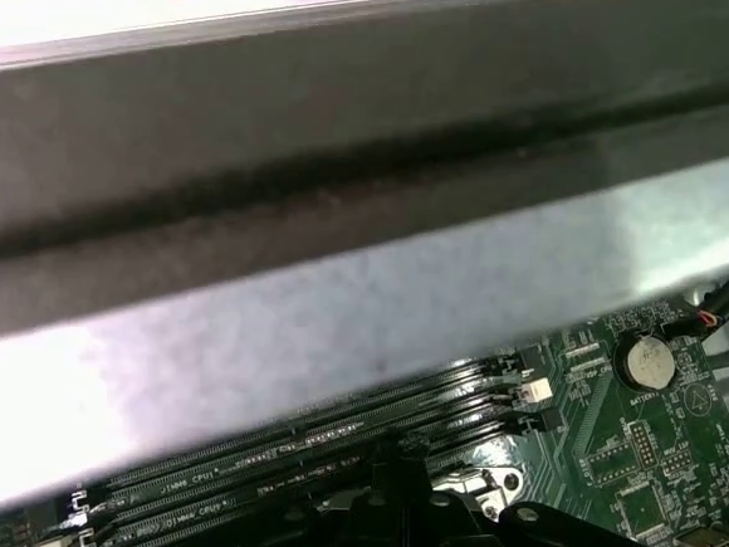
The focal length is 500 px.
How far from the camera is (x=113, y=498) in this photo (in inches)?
5.59

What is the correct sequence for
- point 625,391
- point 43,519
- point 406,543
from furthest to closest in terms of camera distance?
1. point 625,391
2. point 43,519
3. point 406,543

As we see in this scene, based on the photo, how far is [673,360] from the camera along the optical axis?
0.617ft

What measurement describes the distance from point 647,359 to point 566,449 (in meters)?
0.05

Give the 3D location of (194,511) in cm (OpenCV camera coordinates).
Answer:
(-5.1, 7.2, 14.9)

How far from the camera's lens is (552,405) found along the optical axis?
166 millimetres

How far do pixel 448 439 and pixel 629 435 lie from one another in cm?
7.3

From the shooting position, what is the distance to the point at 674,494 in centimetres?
18.3

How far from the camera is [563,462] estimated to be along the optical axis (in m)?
0.18

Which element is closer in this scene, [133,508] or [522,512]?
[522,512]

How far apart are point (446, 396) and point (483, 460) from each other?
0.085 feet

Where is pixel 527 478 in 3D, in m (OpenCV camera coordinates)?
(0.058, 0.072, 0.175)

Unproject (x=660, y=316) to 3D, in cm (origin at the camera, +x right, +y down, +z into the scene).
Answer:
(11.9, 1.7, 19.8)

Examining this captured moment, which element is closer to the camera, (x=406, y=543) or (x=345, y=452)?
(x=406, y=543)

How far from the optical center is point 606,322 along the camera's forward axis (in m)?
0.19

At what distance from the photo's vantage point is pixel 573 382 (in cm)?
18.6

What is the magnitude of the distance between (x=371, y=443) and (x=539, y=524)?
0.09 metres

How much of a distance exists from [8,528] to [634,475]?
0.681 feet

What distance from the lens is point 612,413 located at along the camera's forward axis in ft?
0.61

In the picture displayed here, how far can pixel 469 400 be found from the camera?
0.17 m

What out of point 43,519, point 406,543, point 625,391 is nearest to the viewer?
point 406,543

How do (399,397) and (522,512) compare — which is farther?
(399,397)

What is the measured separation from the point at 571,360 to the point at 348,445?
90 mm
